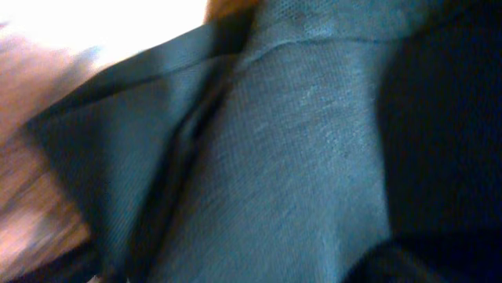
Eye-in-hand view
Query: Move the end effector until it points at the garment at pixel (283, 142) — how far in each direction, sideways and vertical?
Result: Right by 1.1cm, up by 3.6cm
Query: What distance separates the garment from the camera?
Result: Approximately 8.3cm
